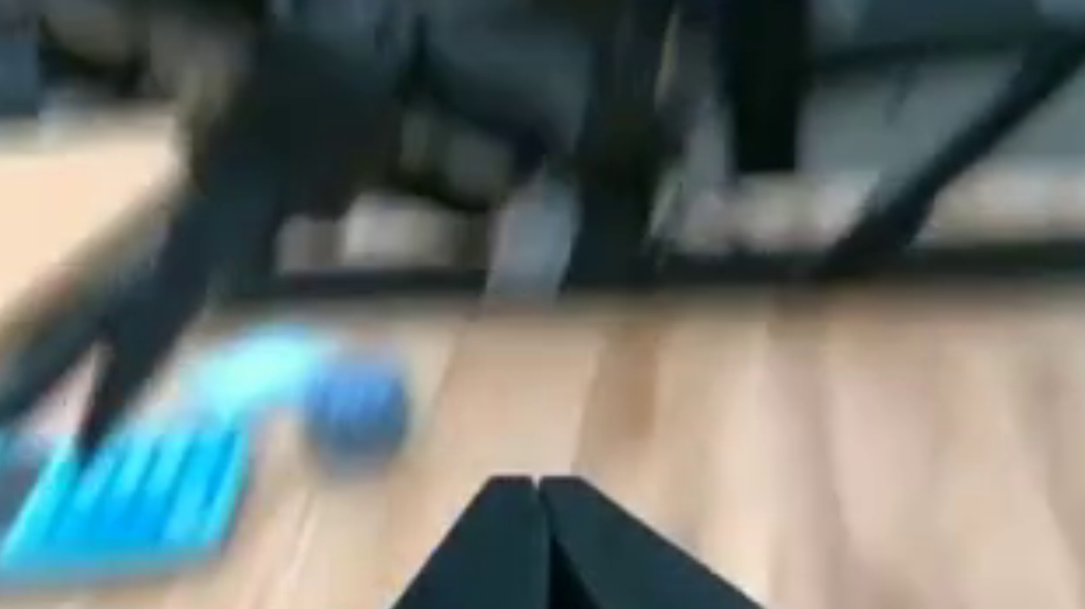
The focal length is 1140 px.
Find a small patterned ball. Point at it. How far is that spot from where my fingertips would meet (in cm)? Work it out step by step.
Where the fingertips would meet: pixel (544, 545), depth ≈ 11.0 cm
Small patterned ball: pixel (355, 393), depth ≈ 60.2 cm
Ahead = object depth − fingertip depth = 60.2 − 11.0 = 49.2 cm
Right of the fingertips ≈ -5.5 cm
Down from the fingertips ≈ 0.6 cm
Straight-line distance = √(ahead² + right² + down²) = √(49.2² + (-5.5)² + 0.6²) = 49.5 cm
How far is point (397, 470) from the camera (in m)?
0.60
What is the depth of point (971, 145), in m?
0.66
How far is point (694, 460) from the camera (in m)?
0.57
